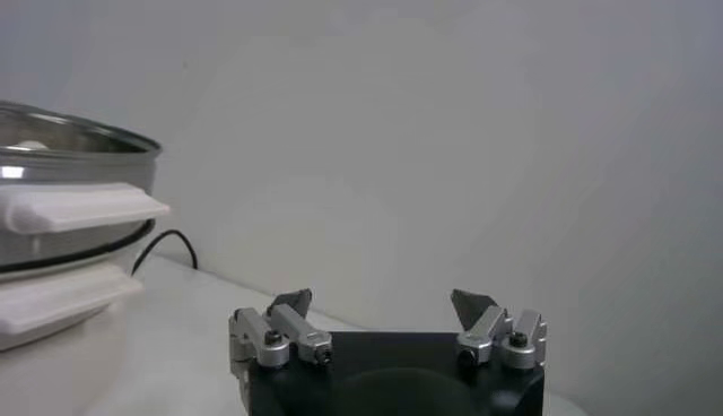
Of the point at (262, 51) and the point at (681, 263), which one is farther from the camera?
the point at (262, 51)
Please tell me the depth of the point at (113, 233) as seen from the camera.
approximately 10.9 inches
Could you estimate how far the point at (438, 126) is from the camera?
approximately 20.0 inches
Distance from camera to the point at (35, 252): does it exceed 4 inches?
yes
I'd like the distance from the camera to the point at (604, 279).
approximately 18.9 inches
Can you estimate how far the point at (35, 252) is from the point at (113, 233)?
approximately 2.3 inches
